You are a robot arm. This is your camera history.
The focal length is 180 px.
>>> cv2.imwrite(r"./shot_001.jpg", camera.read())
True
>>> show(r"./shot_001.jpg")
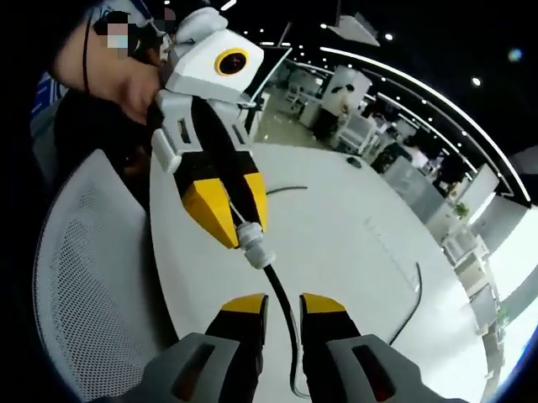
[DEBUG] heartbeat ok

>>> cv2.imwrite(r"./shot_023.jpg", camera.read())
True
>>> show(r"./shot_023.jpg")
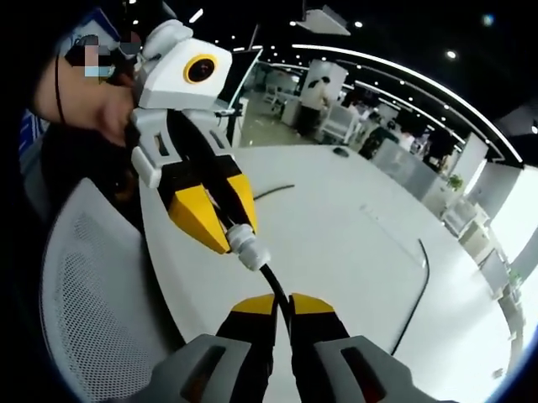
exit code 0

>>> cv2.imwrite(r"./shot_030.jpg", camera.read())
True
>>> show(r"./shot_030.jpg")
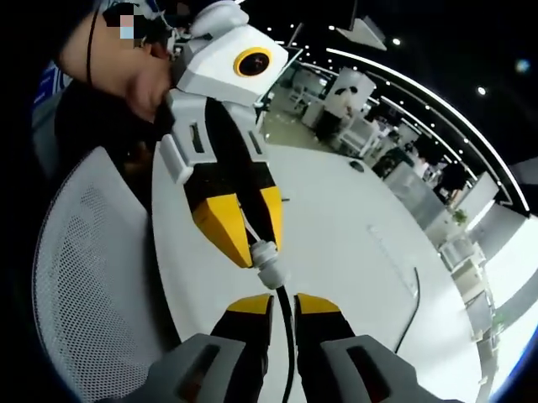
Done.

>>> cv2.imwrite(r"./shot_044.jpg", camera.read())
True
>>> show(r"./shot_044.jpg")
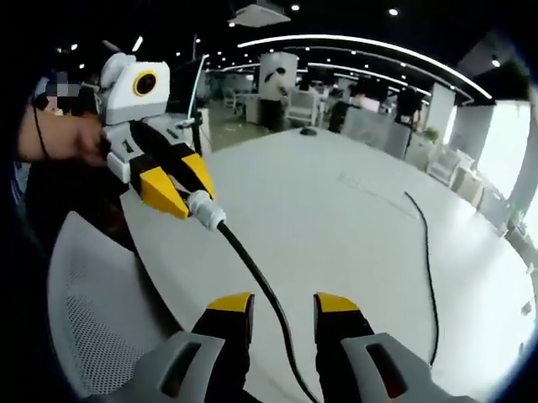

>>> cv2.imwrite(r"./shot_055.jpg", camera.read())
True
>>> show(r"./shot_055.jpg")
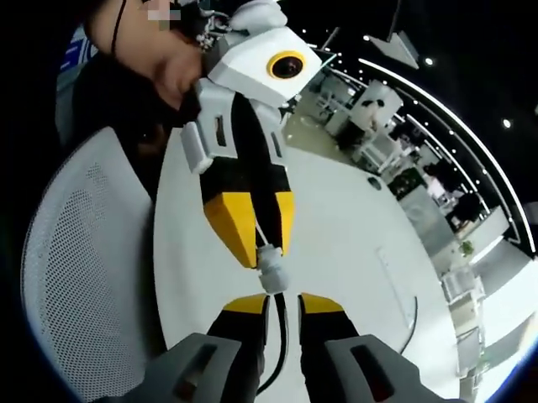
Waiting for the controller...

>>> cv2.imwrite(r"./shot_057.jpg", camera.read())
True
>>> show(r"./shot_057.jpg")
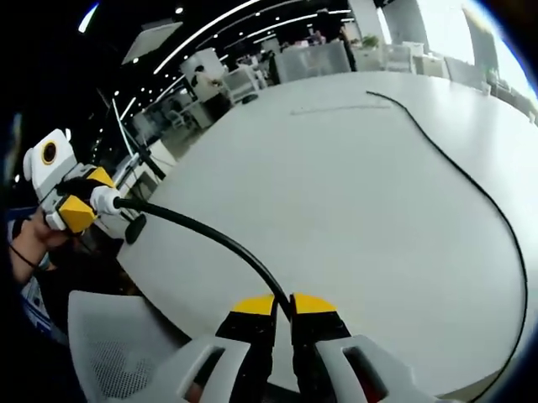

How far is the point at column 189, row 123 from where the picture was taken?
146.7 inches.
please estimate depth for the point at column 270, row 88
36.5 inches.
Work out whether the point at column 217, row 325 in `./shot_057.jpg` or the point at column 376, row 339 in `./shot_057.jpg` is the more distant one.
The point at column 217, row 325 in `./shot_057.jpg`.
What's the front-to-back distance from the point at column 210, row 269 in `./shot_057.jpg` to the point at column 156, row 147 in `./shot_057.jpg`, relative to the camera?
49.9 inches.
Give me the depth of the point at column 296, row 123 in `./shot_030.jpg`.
146.8 inches.
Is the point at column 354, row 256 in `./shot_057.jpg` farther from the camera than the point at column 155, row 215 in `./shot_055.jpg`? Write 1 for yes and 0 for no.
0
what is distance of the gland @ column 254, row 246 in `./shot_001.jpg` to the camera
4.5 inches.
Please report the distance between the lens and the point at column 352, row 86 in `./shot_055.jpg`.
161.0 inches.
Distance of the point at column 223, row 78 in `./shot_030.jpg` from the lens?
3.8 inches.
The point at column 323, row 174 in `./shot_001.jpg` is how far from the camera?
25.9 inches.
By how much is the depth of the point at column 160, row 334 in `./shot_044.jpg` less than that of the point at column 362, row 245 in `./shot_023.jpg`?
9.6 inches.
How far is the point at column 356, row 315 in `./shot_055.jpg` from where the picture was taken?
12.1 inches.
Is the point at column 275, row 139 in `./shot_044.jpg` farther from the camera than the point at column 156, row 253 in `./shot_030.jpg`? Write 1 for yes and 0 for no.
1
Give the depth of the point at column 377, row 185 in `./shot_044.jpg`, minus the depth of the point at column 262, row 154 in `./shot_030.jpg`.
16.4 inches.
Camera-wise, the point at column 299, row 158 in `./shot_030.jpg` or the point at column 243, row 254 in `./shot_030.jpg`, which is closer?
The point at column 243, row 254 in `./shot_030.jpg`.
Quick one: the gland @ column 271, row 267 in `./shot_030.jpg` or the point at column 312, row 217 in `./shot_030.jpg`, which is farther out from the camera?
The point at column 312, row 217 in `./shot_030.jpg`.
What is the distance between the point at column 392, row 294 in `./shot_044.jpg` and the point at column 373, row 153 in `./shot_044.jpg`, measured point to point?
32.4 inches.
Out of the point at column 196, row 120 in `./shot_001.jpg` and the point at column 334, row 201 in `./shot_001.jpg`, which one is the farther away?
The point at column 334, row 201 in `./shot_001.jpg`.
